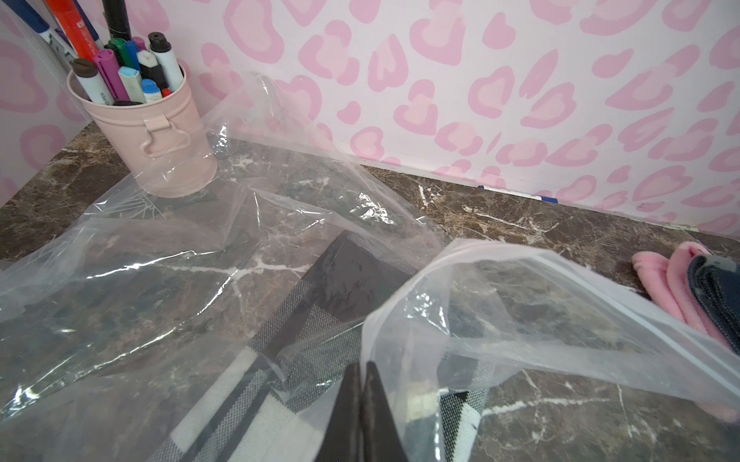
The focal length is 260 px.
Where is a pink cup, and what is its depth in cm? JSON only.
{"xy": [155, 133], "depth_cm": 24.9}
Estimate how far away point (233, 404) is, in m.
0.212
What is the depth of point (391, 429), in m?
0.066
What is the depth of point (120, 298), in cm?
24.7
